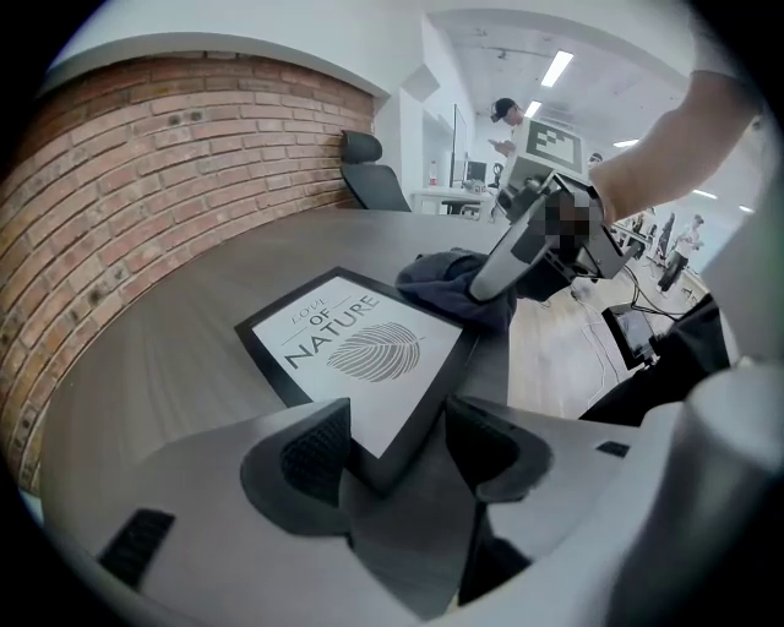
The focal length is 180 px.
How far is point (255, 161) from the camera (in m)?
0.462
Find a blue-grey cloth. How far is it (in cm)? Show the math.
Pixel: (439, 279)
Opposite edges: (447, 314), (474, 252)
Size in pixels = √((474 − 447)² + (314 − 252)²) = 68 px
Actual size ≈ 6.3 cm
Distance = focal length × actual size ÷ size in pixels = 180 × 6.3 ÷ 68 = 16.7 cm
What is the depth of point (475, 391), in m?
0.126
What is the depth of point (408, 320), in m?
0.178
